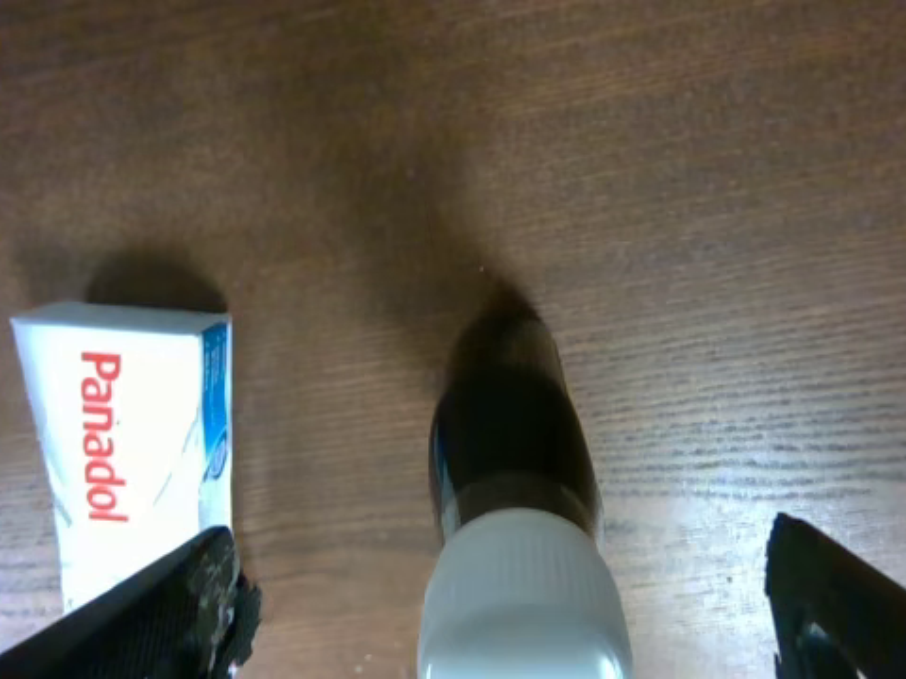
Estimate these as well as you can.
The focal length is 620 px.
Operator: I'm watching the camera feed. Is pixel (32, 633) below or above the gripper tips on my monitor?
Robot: Below
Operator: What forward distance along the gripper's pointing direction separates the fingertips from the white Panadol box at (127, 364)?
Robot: Roughly 2.7 inches
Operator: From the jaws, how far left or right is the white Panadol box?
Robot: Left 3.6 inches
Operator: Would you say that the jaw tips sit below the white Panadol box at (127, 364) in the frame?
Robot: Yes
